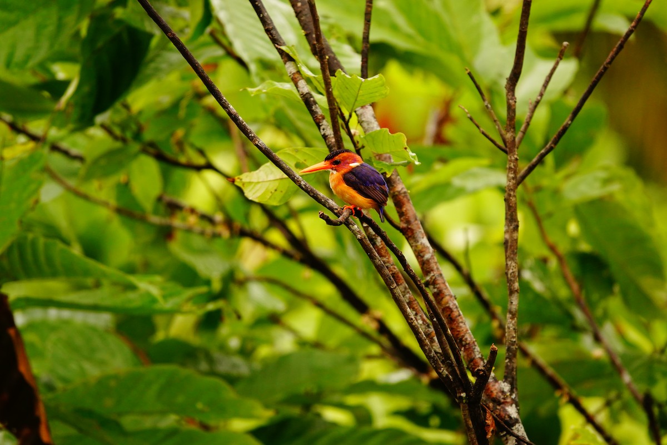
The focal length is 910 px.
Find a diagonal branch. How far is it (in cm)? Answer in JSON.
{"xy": [540, 95], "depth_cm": 103.1}
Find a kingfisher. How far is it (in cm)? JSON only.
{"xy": [354, 181], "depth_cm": 95.4}
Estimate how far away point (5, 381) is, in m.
1.243
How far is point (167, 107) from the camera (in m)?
1.489
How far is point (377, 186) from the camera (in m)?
0.961
